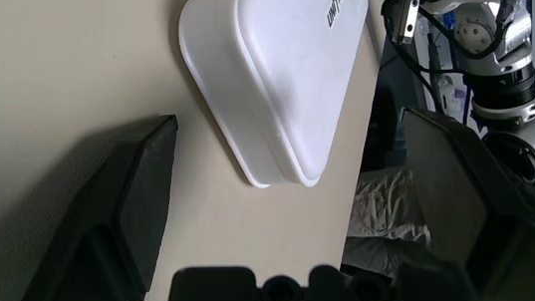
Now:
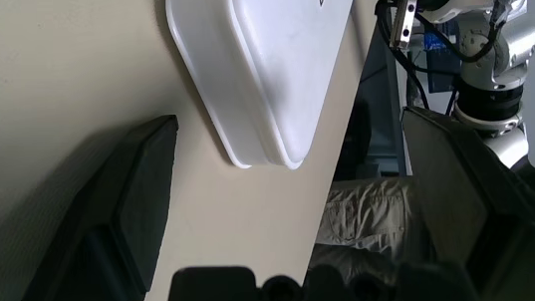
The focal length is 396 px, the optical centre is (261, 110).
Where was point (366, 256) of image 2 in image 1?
[400, 245]
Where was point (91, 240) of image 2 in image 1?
on the gripper
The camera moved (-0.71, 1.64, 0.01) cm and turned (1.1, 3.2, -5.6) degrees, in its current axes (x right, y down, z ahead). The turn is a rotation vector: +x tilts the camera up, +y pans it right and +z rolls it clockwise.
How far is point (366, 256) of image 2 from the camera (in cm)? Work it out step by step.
In image 1: (400, 245)
Lens distortion: small
With the camera's turn undone = (400, 245) rotated by (-1.1, -3.2, 5.6) degrees = (363, 263)
Disparity in y = 263 − 256 = 7 px, too small to triangulate
Depth ≈ 88.0 cm
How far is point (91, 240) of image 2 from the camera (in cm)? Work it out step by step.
In image 1: it moves with the camera, so can't triangulate
Depth ≈ 7.5 cm
